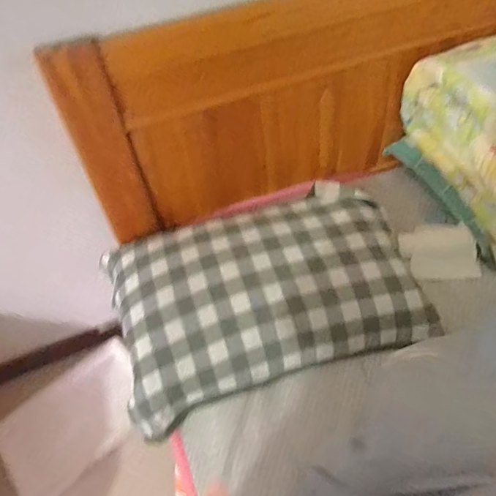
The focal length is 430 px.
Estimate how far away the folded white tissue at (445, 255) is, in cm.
103.3
